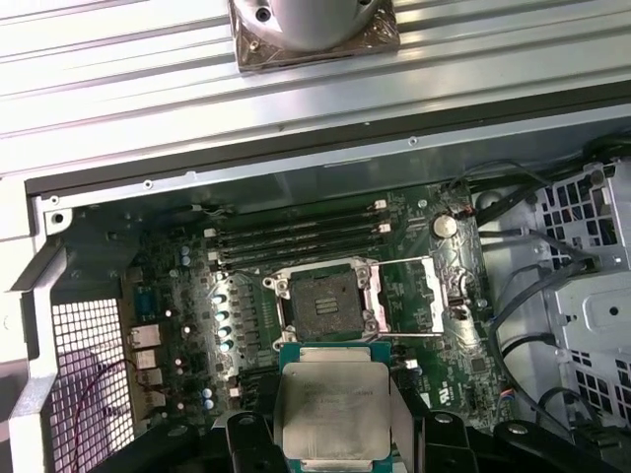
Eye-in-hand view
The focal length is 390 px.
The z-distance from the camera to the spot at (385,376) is 0.158m.
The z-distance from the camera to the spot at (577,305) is 0.257m.
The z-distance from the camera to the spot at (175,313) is 0.342m.
